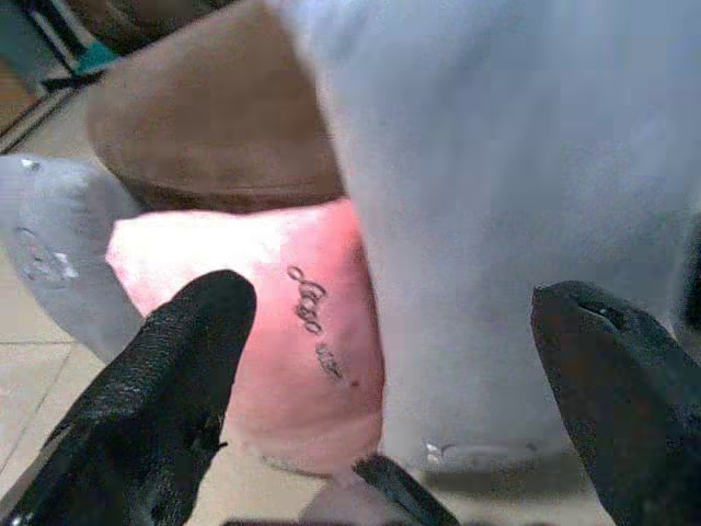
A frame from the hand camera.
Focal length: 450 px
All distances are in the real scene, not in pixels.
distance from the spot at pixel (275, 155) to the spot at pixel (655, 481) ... 31 centimeters
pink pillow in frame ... yes
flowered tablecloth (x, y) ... not found
